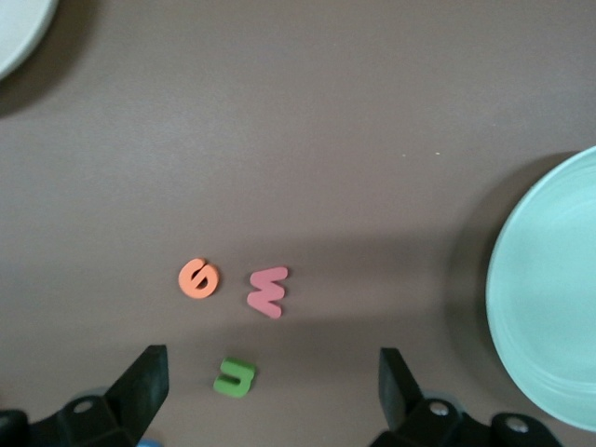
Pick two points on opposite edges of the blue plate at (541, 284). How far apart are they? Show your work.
Physical size ≈ 15.2 cm
Opposite edges: (541, 180), (541, 407)
Size in pixels = 407 - 180 = 227 px
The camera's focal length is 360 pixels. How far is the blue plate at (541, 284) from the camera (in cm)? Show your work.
Distance from the camera = focal length × physical size / size in pixels = 360 × 15.2 / 227 = 24.1 cm
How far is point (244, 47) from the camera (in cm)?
23.8
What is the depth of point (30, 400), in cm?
25.4
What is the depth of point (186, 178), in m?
0.244
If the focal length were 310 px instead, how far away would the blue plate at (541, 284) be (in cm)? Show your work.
Distance from the camera = focal length × physical size / size in pixels = 310 × 15.2 / 227 = 20.8 cm
